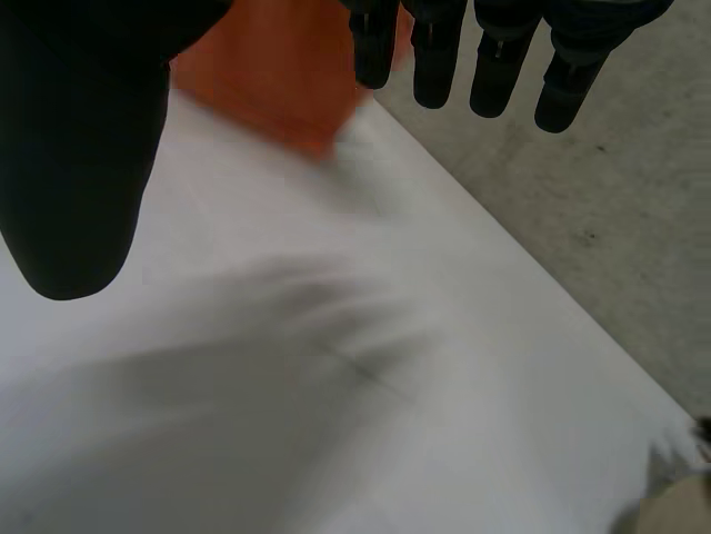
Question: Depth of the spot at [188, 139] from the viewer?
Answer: 283 mm.

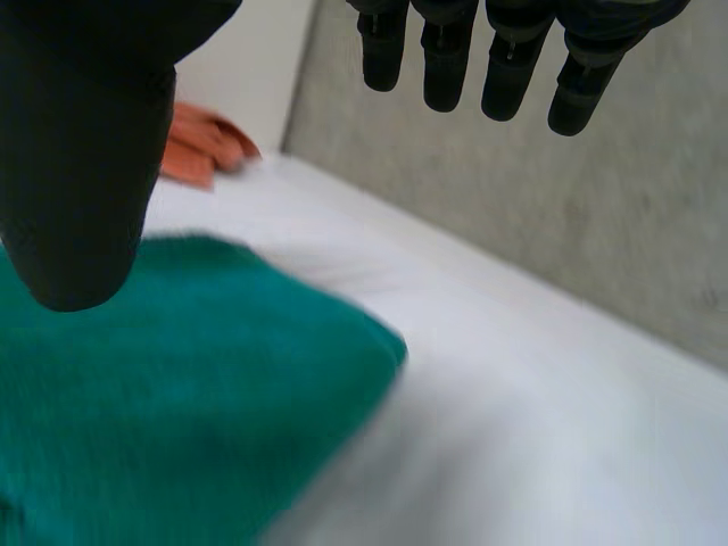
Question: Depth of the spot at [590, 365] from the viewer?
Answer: 414 mm.

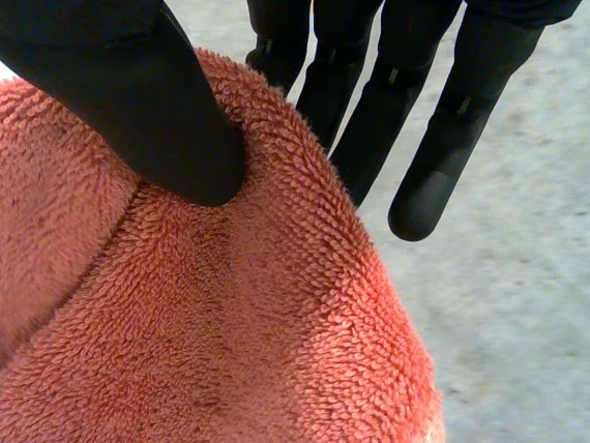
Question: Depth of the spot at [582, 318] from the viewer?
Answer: 485 mm.

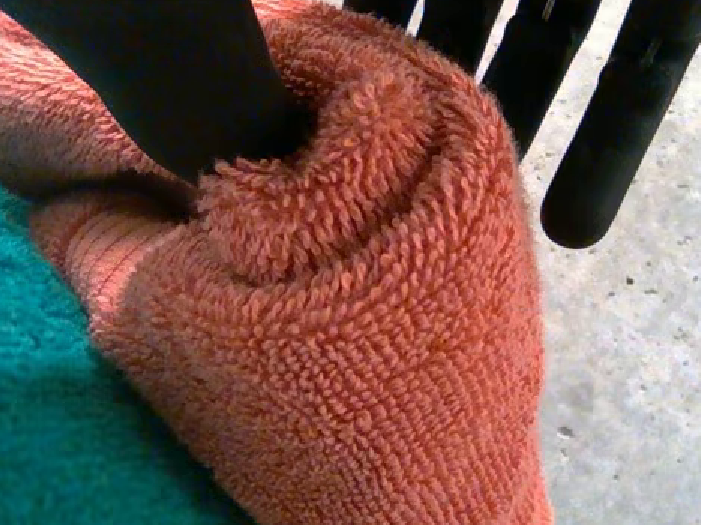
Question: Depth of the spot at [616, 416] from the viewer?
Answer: 495 mm.

